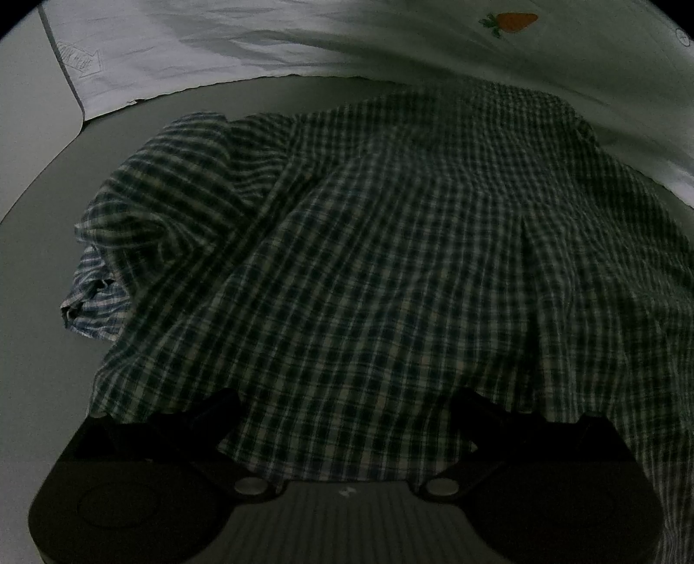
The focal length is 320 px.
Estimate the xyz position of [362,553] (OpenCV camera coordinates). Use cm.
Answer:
(0.2, 4.0, 4.2)

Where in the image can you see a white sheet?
(216, 57)

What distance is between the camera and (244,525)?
0.152 feet

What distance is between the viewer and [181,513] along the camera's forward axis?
0.152ft

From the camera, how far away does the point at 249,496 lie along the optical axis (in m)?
0.056

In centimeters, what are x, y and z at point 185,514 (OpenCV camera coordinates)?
(-3.1, 3.9, 4.6)

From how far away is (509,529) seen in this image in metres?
0.042

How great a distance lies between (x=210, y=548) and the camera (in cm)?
3.9

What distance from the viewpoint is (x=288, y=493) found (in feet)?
0.188

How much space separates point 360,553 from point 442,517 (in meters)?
0.017

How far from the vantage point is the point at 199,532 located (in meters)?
0.042

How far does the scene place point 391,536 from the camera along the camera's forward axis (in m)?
0.045

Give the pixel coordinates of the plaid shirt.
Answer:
[390, 260]
